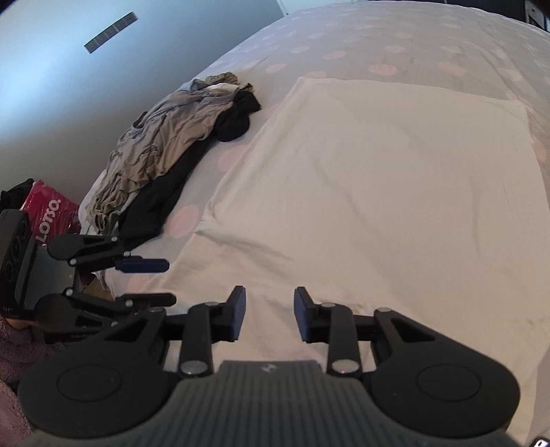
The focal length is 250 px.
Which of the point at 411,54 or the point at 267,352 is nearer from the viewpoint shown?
the point at 267,352

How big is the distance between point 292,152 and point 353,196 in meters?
0.144

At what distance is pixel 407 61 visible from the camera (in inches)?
18.00

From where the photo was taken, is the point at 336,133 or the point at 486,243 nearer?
the point at 486,243

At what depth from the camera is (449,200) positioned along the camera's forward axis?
257 millimetres

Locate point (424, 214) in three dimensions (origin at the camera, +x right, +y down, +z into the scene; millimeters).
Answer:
(180, -20, 265)

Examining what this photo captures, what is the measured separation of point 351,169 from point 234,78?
1.791ft

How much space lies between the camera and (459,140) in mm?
291

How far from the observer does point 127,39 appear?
1209mm

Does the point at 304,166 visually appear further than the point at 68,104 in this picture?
No

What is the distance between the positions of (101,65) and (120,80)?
192 millimetres

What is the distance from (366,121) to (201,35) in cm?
197.0

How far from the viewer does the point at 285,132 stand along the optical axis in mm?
447

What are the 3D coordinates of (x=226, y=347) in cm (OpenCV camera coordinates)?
(-5.2, 13.8, 28.2)

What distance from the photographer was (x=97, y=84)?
122.5cm

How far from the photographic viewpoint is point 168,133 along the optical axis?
20.49 inches

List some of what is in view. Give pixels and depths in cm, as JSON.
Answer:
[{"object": "red bag", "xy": [48, 213], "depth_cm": 102.6}, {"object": "white garment", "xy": [378, 193], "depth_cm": 30.6}]

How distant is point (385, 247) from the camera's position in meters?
0.267
